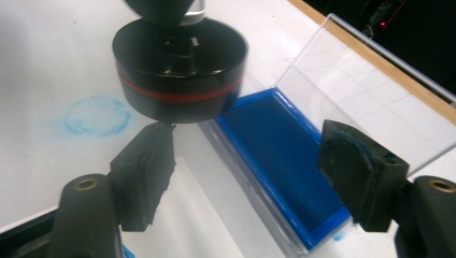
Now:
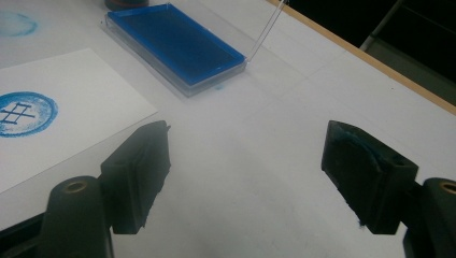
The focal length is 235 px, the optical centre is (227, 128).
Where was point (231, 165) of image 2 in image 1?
out of view
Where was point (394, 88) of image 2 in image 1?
out of view
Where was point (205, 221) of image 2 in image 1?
out of view
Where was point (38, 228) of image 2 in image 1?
on the gripper
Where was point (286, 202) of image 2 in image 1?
out of view
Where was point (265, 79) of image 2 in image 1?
hidden
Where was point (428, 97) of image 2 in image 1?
out of view
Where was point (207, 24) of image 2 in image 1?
[314, 110]
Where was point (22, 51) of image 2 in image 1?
[110, 161]
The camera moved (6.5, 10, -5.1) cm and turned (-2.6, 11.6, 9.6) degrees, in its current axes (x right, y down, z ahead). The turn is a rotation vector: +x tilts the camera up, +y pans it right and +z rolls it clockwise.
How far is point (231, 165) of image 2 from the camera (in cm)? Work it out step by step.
Match in image 1: out of view, so can't triangulate
Depth by eye ≈ 18.0 cm
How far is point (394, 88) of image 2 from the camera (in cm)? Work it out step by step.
Match in image 1: out of view, so can't triangulate
Depth by eye ≈ 33.9 cm
